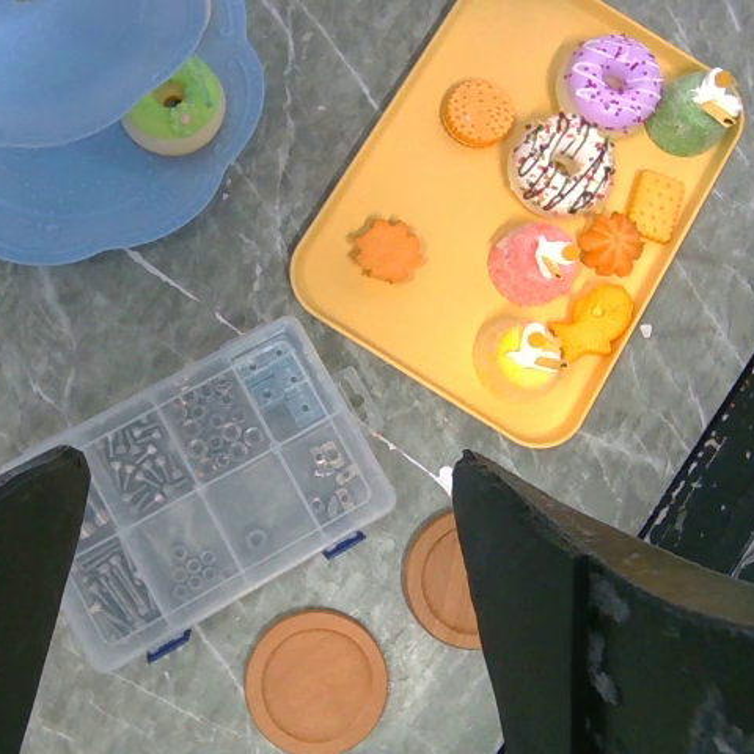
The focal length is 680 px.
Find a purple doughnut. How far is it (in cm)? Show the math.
Pixel: (616, 58)
Endpoints: (578, 46), (647, 115)
Apparent span = sqrt((647 - 578)**2 + (115 - 46)**2) = 98 px
Actual span ~ 6.6 cm
Distance = focal length * actual span / apparent span = 680 * 6.6 / 98 = 45.8 cm
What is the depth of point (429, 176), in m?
0.470
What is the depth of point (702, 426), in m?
0.466
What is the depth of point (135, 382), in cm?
44.5
